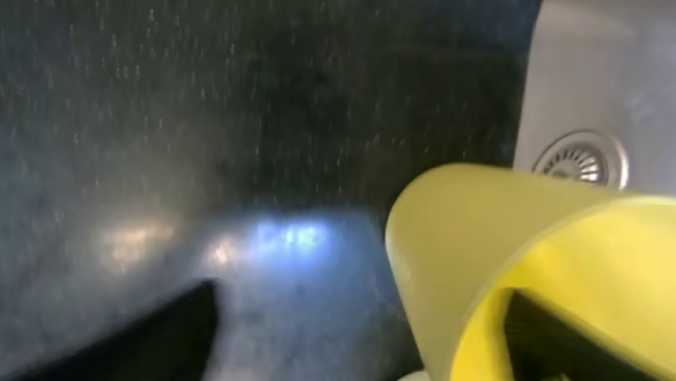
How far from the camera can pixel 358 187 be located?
15.3 cm

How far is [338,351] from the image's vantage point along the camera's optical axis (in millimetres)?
168

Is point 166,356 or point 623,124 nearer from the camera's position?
point 166,356

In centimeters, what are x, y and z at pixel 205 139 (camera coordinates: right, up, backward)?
(-4.8, 1.9, -13.7)

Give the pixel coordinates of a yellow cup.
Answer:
(465, 249)

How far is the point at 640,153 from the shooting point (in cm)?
17.5

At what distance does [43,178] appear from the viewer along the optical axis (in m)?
0.13

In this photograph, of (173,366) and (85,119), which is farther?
(85,119)

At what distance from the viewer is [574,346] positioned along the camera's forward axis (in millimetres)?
66

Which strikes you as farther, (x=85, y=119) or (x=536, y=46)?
(x=536, y=46)

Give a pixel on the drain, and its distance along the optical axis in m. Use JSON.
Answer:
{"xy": [581, 156], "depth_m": 0.169}

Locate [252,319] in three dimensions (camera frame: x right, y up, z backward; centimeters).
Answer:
(-3.5, -5.4, -15.6)

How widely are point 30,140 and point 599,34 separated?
0.733ft

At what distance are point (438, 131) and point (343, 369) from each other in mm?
115

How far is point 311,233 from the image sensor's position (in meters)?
0.15

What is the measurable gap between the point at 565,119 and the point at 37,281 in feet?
0.73

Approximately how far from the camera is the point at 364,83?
0.473 feet

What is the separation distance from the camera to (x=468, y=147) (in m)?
0.16

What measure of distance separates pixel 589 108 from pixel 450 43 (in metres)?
0.07
